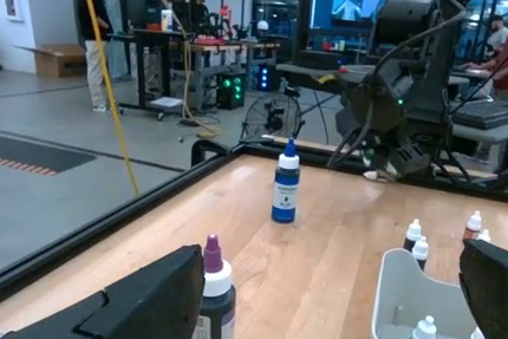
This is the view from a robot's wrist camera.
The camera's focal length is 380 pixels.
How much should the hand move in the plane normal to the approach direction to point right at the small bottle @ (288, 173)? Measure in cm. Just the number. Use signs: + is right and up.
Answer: -1.8, -10.0
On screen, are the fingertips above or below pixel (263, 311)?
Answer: above
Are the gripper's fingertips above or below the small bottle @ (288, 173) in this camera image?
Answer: below
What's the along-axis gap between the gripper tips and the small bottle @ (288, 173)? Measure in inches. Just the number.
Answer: 14.7
